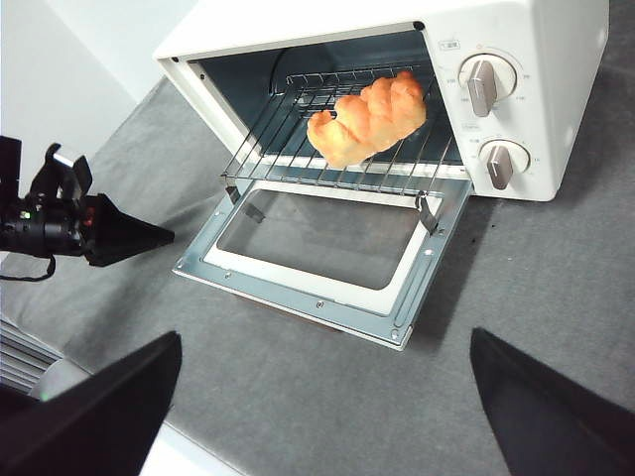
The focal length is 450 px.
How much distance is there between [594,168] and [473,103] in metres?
0.175

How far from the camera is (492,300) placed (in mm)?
367

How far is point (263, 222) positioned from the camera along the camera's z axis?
1.810 ft

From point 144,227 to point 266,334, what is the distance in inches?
8.82

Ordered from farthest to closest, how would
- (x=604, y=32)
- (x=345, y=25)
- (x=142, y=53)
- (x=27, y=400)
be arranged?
(x=142, y=53) → (x=27, y=400) → (x=604, y=32) → (x=345, y=25)

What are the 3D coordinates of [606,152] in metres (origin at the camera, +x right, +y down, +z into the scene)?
(0.249, -0.075, 0.398)

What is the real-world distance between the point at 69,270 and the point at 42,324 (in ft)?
0.292

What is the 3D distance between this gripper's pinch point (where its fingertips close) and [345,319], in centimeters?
24.9

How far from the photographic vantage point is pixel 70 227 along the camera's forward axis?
0.468 meters

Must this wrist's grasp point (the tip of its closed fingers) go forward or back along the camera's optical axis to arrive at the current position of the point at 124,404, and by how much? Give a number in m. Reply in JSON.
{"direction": "back", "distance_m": 0.029}

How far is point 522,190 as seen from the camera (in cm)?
36.6

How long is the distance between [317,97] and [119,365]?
532 millimetres

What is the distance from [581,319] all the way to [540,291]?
0.036 meters

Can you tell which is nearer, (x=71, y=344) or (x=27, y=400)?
(x=27, y=400)

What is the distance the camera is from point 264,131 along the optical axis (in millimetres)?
546

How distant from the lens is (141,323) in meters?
0.535

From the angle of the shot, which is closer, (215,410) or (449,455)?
(449,455)

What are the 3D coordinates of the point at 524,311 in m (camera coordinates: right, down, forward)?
(0.155, 0.059, 0.350)

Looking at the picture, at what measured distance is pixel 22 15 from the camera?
129.0cm

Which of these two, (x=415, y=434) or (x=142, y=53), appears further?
(x=142, y=53)

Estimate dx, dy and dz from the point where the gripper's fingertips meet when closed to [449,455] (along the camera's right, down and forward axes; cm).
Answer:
(8.6, 12.4, 19.2)

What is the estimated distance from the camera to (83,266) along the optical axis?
66.1cm

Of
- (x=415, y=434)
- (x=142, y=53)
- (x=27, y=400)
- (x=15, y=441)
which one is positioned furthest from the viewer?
(x=142, y=53)

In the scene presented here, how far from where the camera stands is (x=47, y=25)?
1349mm

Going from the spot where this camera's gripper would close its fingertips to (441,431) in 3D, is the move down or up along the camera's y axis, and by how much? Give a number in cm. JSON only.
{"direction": "down", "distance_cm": 11.2}

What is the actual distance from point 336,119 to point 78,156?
27.8 cm

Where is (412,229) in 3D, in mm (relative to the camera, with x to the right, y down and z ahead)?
(87, -7, 446)
